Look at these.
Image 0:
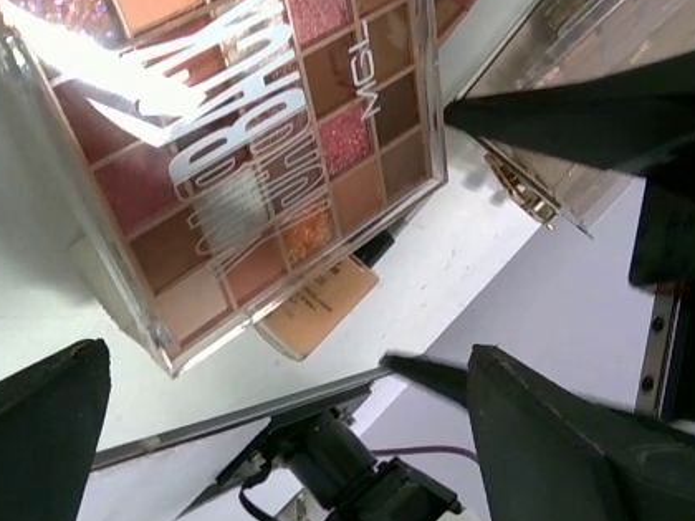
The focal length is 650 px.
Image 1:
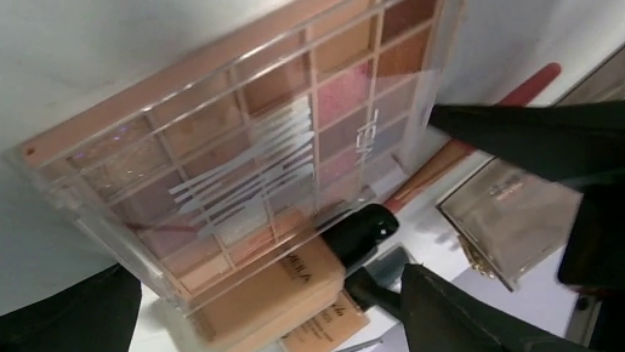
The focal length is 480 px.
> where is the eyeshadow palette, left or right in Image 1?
Left
